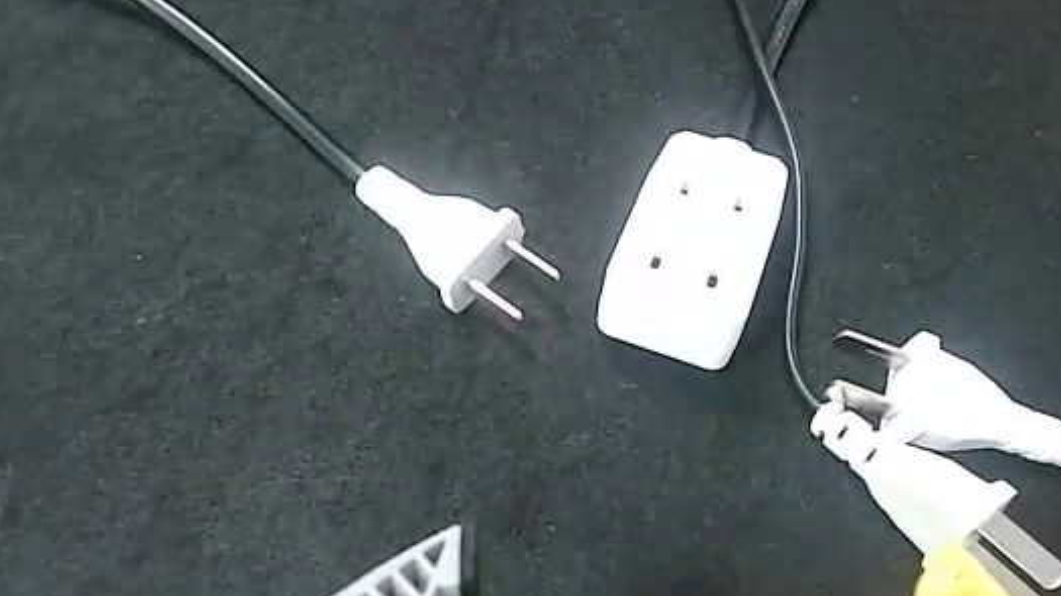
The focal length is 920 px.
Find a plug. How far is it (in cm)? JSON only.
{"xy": [463, 243], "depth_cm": 19.8}
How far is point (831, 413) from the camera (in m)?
0.19
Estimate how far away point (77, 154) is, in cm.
22.2
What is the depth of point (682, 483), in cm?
19.0
